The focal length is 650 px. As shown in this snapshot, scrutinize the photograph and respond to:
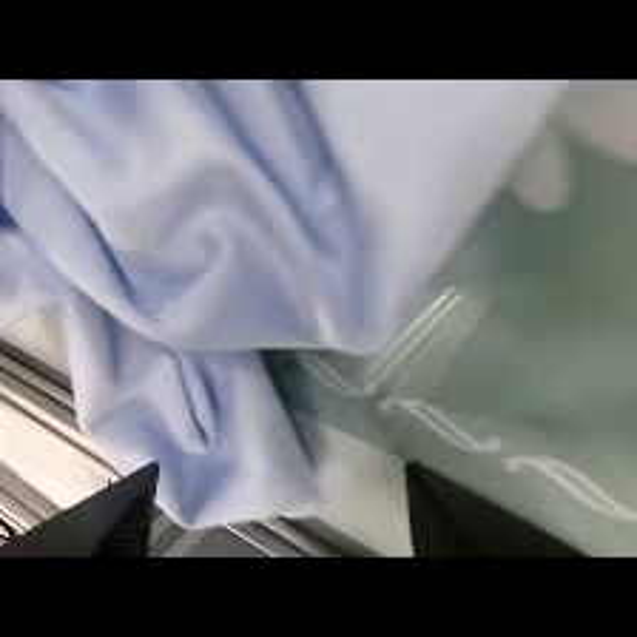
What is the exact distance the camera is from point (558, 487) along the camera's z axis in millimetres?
170

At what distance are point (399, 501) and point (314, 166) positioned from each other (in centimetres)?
11.9

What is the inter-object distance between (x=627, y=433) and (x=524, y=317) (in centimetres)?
3.5

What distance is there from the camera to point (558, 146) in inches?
4.76

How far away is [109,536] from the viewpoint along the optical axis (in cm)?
15.2

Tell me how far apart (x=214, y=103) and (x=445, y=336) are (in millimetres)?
81

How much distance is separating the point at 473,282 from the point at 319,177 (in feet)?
0.141

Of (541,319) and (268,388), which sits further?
(268,388)

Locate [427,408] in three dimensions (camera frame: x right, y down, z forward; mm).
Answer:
(43, 15, 184)

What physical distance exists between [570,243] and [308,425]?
0.380 feet

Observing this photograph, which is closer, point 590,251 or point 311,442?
point 590,251

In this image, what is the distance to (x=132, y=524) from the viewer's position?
16.8 centimetres

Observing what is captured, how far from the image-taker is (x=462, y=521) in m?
0.153

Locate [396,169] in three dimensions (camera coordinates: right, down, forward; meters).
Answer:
(0.025, -0.039, 0.137)

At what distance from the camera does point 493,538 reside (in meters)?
0.141

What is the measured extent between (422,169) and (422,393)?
6.9cm

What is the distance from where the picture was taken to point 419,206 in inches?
5.47

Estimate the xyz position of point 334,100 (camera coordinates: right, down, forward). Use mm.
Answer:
(12, -54, 139)

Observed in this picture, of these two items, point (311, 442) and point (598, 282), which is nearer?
point (598, 282)

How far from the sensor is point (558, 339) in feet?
0.474

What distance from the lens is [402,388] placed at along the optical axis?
185 mm
